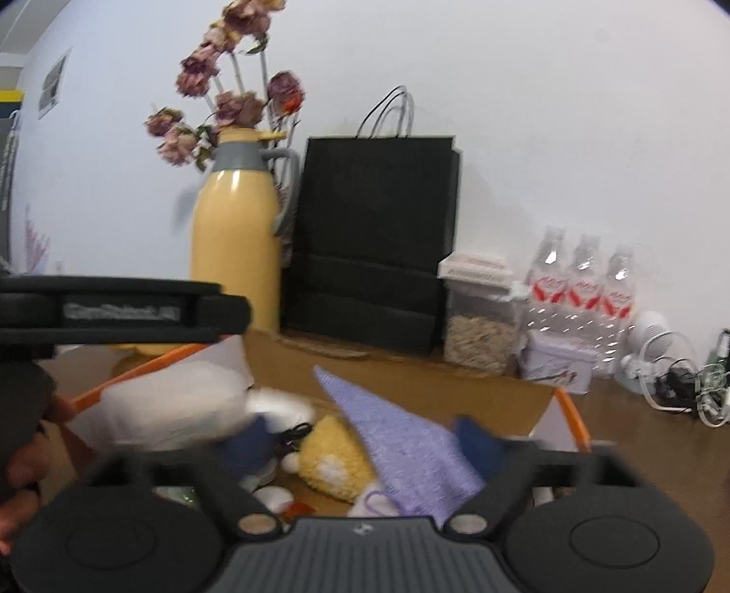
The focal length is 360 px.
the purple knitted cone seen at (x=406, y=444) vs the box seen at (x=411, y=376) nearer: purple knitted cone
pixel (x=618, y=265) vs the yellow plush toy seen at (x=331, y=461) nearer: yellow plush toy seen at (x=331, y=461)
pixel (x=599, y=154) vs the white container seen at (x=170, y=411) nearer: white container seen at (x=170, y=411)
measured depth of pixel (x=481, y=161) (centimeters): 56.0
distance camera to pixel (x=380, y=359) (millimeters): 325
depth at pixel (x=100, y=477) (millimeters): 60
